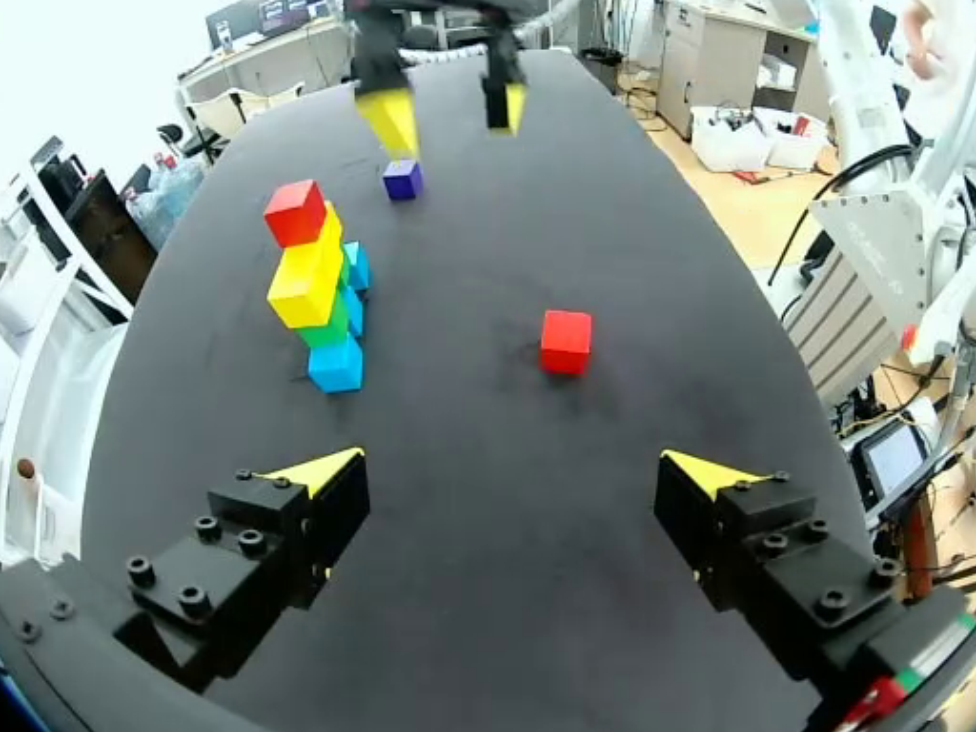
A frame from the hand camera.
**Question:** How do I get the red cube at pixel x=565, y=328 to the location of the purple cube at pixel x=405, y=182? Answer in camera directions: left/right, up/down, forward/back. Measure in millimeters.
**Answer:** left: 143; up: 143; forward: 127

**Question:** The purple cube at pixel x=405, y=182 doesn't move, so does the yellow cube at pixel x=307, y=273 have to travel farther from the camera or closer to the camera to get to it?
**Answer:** farther

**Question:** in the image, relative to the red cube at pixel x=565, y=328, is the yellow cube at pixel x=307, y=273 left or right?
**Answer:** left

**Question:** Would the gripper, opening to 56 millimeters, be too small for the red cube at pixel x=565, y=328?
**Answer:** nope

